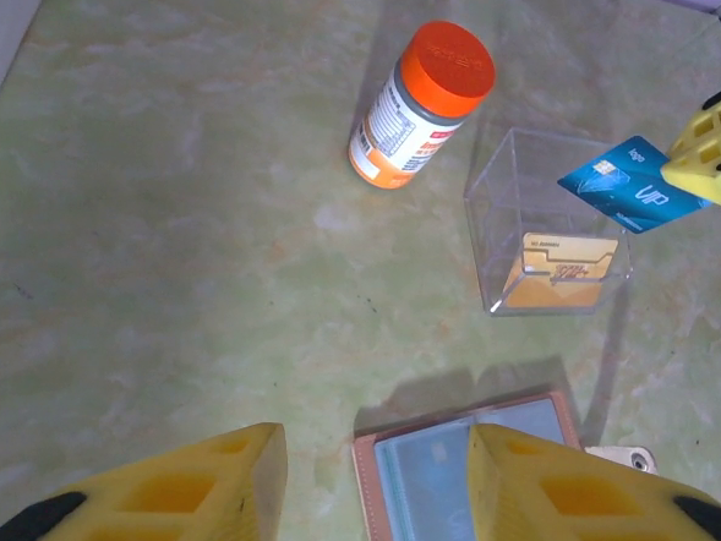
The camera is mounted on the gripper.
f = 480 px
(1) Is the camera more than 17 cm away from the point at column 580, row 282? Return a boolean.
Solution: True
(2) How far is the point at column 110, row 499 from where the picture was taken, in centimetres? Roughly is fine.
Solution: 7 cm
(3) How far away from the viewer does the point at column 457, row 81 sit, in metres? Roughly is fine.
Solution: 0.25 m
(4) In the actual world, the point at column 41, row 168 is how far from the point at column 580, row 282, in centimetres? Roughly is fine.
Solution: 36 cm
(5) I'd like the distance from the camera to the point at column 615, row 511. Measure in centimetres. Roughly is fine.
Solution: 7 cm
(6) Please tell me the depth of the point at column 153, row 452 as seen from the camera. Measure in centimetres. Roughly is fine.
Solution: 24 cm
